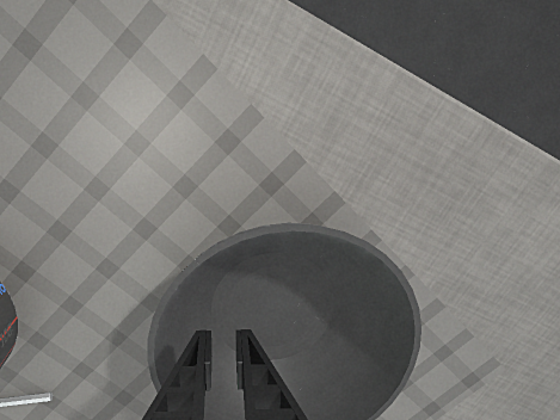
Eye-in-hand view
### how much to nudge the hand left or right for the driver bit
(A) 12 centimeters right
(B) 12 centimeters left
B

### is the gripper right of the bowl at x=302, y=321
(A) No
(B) Yes
A

### How far are the tips of the gripper jaws from the spot at x=7, y=56?
(A) 3 centimeters
(B) 9 centimeters
(C) 6 centimeters
(D) 15 centimeters
D

### Could you tell me how far to the left or right the spot at x=203, y=201 is from the fingers?
1 centimeter left.

### I need to center on the spot at x=13, y=320. Shift left or right?
(A) left
(B) right
A

### What distance along the pointing axis separates the jaws from the bowl?
(A) 5 centimeters
(B) 8 centimeters
A

### remaining gripper advance to the driver bit?
(A) 13 centimeters
(B) 8 centimeters
(C) 5 centimeters
C

